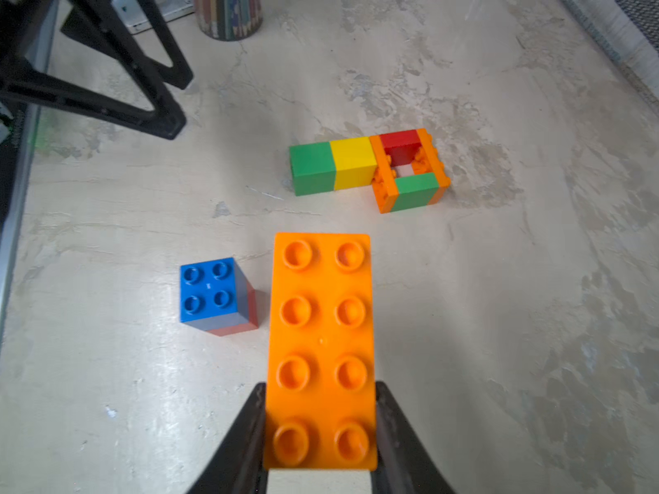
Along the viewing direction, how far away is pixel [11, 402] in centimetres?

19.5 cm

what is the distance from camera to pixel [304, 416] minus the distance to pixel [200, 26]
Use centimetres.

-26.1 cm

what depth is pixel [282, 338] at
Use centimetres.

8.7 cm

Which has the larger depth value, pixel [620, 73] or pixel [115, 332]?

Pixel [620, 73]

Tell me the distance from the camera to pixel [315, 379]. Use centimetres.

8.4 cm

